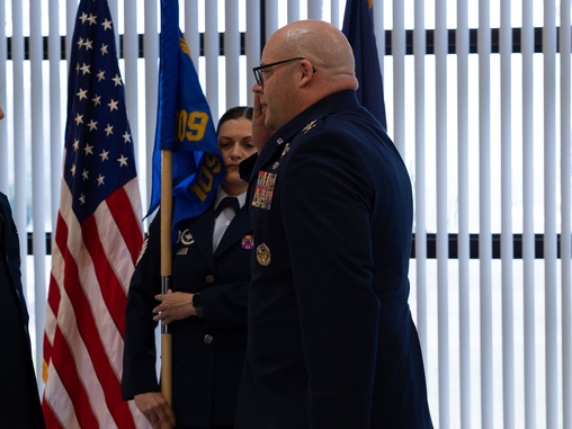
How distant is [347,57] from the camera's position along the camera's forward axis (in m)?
2.36

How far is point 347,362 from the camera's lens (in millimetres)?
2050

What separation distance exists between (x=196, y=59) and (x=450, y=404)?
5.40ft

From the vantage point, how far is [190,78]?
10.9ft

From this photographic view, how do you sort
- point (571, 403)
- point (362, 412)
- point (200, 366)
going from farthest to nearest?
point (571, 403) → point (200, 366) → point (362, 412)

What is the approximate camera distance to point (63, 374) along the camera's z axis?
3343 mm

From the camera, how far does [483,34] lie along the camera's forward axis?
4174 mm

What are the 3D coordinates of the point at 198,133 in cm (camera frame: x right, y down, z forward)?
(-25, -23, 324)

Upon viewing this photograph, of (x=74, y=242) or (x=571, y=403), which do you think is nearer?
(x=74, y=242)

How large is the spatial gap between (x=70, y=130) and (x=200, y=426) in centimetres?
105

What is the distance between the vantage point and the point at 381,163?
87.1 inches

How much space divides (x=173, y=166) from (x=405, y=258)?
1142 mm

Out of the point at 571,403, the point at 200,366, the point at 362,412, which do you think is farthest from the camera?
the point at 571,403

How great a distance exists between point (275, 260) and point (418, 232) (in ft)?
6.76

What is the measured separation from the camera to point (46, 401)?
3.33 metres

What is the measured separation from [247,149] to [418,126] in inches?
49.3

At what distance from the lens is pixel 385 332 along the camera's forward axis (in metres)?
2.19

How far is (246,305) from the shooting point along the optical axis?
2.83 meters

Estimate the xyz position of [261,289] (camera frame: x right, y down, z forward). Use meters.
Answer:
(-0.05, 0.15, 2.24)

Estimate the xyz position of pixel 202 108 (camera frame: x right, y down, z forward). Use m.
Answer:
(-0.24, -0.30, 3.28)

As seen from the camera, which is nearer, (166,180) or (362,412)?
(362,412)

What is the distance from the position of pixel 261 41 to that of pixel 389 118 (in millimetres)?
567
